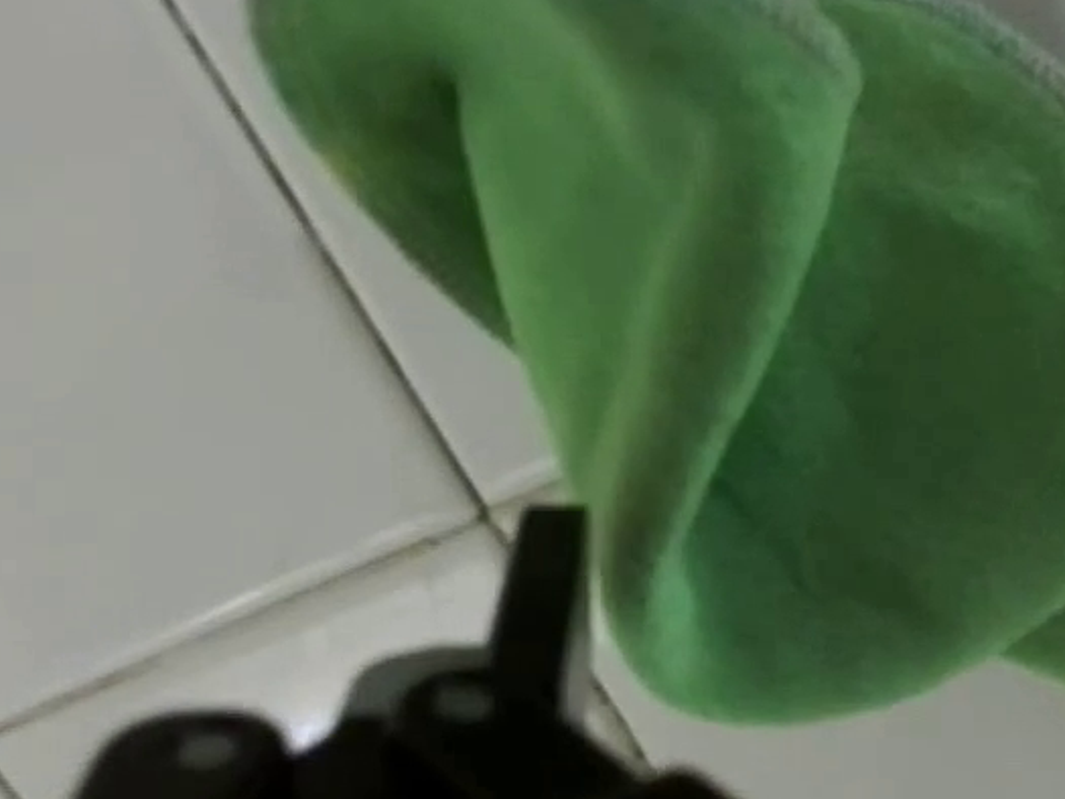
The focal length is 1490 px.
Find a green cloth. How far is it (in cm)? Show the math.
Location: (982, 374)
Endpoints: (790, 721), (1005, 27)
Size in the image = √((1005 − 790)² + (721 − 27)²) = 727 px
Physical size ≈ 8.7 cm
Distance from the camera = focal length × physical size / size in the image = 1490 × 8.7 / 727 = 17.8 cm
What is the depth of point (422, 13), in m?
0.148
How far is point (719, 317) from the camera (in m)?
0.148
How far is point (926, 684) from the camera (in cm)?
18.0
